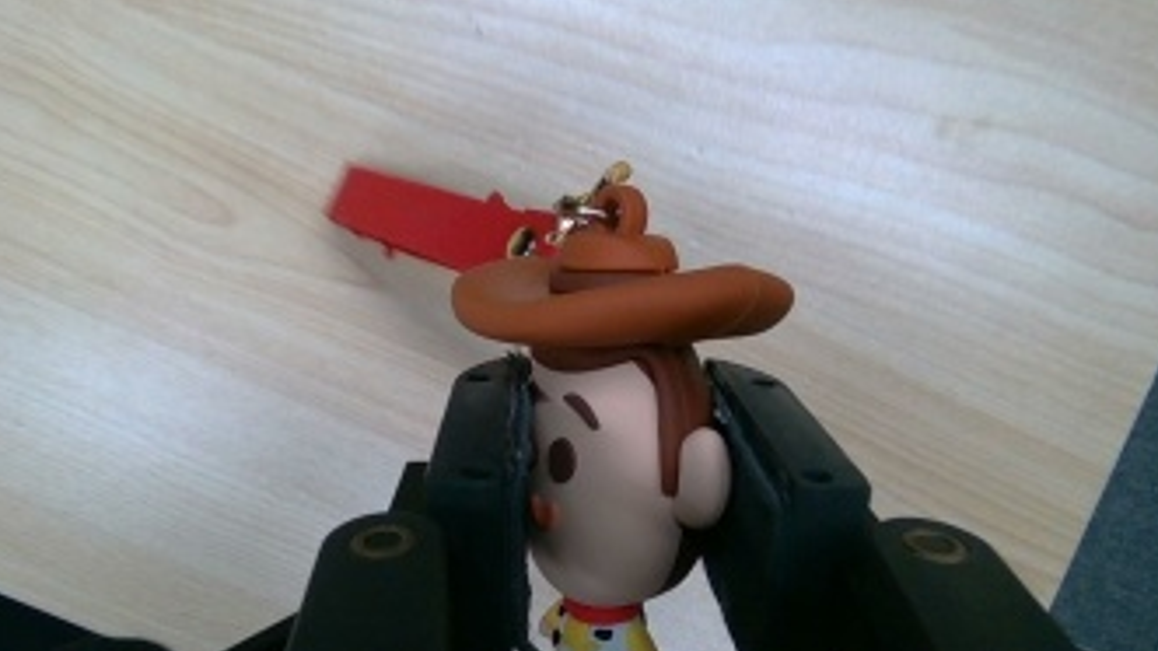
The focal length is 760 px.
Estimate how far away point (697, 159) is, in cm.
22.6
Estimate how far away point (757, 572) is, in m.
0.080
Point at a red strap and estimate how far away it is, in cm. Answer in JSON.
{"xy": [425, 222], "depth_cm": 21.2}
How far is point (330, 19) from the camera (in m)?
0.225
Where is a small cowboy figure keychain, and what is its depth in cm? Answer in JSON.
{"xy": [606, 313], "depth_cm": 8.9}
